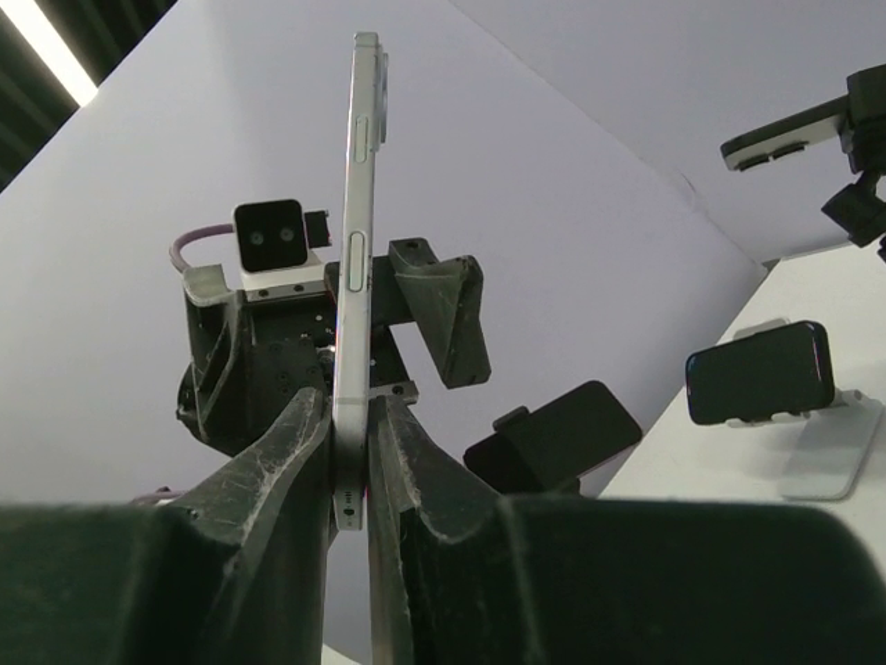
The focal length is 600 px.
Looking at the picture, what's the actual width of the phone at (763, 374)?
From the image, the width of the phone at (763, 374) is estimated at 0.076 m.
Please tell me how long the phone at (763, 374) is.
In real life, the phone at (763, 374) is about 0.137 m long.
